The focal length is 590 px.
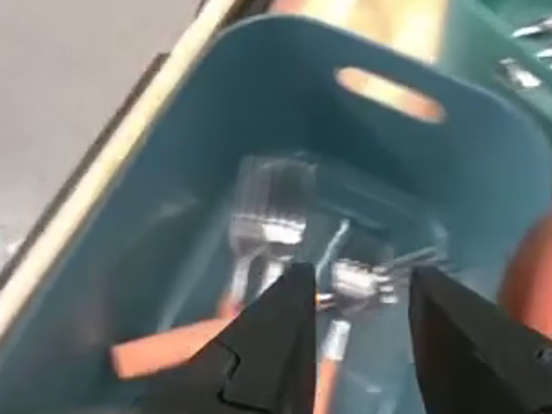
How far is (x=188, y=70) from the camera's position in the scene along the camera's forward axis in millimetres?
288

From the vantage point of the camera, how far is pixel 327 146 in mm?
377

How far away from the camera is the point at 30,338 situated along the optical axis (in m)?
0.250

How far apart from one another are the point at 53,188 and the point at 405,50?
3.373 ft

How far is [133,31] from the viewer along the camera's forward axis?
1424 millimetres

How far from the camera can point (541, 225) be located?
0.286 m

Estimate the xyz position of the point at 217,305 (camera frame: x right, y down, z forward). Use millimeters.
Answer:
(-34, 59, 360)

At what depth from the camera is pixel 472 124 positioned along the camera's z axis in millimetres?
301

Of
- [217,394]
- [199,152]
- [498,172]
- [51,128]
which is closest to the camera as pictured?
[217,394]

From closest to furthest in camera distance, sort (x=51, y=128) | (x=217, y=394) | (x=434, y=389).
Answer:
(x=217, y=394) → (x=434, y=389) → (x=51, y=128)

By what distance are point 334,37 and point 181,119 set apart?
3.48 inches

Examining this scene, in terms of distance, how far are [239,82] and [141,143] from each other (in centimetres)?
7.7

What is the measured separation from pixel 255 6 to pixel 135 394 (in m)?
0.275

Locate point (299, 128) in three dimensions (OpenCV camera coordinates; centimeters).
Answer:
(1.5, -4.9, 36.9)

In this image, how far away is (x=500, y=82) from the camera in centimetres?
33.3

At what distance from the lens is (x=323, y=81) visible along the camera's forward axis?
32.8 centimetres

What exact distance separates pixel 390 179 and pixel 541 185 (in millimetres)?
114

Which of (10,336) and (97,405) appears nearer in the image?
(10,336)

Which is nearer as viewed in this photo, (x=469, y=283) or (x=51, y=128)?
(x=469, y=283)

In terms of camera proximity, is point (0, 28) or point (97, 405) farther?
point (0, 28)

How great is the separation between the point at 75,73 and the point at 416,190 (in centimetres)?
119.3

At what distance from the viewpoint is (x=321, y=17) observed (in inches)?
17.46

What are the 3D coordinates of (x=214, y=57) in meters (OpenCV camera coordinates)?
(-0.031, -0.076, 0.299)
